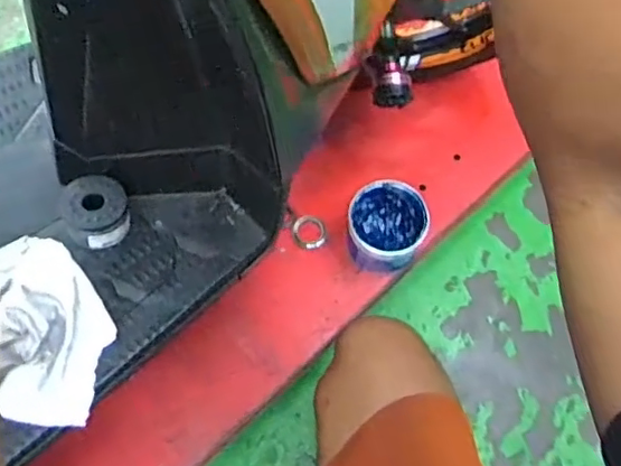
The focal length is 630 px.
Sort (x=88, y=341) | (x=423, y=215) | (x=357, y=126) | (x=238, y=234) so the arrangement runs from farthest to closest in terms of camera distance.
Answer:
(x=357, y=126) → (x=423, y=215) → (x=238, y=234) → (x=88, y=341)

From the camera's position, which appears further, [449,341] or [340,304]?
[449,341]

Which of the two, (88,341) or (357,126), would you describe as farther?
(357,126)

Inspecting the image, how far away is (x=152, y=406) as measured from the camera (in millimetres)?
833

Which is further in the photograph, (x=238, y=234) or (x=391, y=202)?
(x=391, y=202)

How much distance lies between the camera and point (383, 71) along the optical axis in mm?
756

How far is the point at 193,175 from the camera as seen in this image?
633 mm

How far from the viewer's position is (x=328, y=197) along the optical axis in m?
0.951

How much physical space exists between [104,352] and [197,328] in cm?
30.3

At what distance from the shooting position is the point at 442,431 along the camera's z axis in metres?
0.671

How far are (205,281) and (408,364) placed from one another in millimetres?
254

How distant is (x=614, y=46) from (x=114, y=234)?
19.10 inches

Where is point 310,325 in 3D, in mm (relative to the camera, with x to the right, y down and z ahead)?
(0, 126, 858)

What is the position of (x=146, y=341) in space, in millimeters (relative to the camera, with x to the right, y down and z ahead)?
(-147, 96, 562)

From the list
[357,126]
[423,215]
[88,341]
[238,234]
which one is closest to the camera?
[88,341]

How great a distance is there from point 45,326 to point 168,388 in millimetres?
334

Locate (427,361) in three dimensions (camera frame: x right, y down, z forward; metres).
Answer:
(0.133, 0.145, 0.713)

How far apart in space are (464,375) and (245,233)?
50.9cm

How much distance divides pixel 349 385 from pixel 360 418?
42 millimetres

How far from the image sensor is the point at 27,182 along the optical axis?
643 millimetres

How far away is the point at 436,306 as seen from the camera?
0.997 meters

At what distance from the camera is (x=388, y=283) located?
0.885m

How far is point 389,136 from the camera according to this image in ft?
2.958
